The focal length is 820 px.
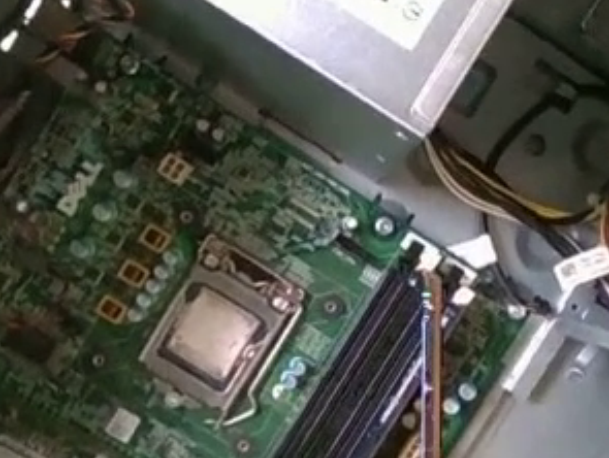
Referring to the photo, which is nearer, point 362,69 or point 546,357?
point 362,69

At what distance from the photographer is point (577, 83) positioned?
0.38 meters

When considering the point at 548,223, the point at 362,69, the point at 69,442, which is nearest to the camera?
the point at 362,69

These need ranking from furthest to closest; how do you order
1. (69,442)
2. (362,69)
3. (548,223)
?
(548,223) → (69,442) → (362,69)

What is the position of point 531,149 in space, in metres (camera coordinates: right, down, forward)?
(0.106, -0.037, 0.379)

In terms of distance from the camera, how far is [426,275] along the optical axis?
35.6 centimetres

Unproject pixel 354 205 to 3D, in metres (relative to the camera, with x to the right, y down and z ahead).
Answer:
(0.023, -0.010, 0.369)

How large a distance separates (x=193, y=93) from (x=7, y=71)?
11.0 cm

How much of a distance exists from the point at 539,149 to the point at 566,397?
12.0cm

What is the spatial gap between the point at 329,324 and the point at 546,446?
0.408 feet

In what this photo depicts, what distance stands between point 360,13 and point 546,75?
0.18 m

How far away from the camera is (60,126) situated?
370 mm

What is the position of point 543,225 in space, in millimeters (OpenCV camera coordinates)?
(109, -1, 365)

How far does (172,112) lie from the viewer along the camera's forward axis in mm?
370

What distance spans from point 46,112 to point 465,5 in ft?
0.53

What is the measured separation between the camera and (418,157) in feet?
1.24

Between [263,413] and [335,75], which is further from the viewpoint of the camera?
[263,413]

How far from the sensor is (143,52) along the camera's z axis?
37.6 centimetres

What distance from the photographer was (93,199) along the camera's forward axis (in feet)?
1.21

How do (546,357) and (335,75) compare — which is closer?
(335,75)

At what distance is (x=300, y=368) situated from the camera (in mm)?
362

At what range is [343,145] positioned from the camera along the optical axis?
32.8cm

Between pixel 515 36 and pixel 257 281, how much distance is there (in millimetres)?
164
